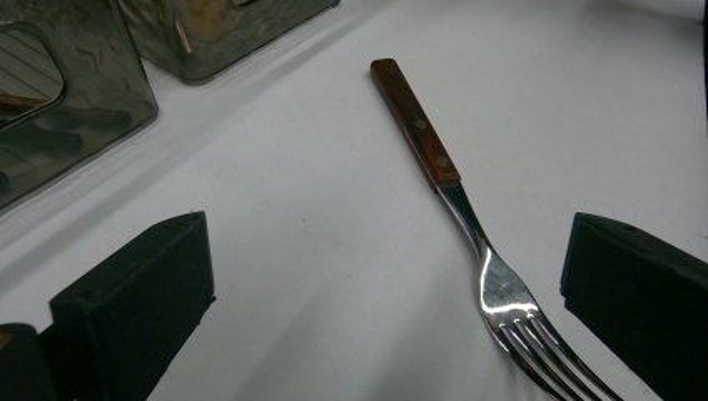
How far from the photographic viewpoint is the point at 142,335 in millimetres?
62

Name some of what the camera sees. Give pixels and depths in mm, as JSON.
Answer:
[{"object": "fork", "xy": [506, 293], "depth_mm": 144}]

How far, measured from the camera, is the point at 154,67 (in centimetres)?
20.9

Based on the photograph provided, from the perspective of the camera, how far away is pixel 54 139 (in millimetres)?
146

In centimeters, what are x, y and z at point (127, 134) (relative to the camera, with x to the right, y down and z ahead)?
(-11.0, -3.2, 17.5)

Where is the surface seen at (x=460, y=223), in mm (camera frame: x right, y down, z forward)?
(47, 10, 162)

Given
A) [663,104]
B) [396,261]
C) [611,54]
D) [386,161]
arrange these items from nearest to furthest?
[396,261]
[386,161]
[663,104]
[611,54]

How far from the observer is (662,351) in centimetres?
6.5

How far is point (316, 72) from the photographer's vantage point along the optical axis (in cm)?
22.3

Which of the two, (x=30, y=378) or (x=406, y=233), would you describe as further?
(x=406, y=233)

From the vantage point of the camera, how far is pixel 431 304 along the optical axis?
0.464 ft

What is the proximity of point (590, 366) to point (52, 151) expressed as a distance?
0.227 m

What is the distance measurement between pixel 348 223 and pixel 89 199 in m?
0.111

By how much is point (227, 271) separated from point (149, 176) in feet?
0.206

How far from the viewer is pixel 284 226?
0.510ft

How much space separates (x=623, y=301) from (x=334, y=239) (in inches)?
4.07

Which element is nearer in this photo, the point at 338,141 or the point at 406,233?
the point at 406,233

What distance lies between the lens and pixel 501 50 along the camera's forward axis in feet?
0.868
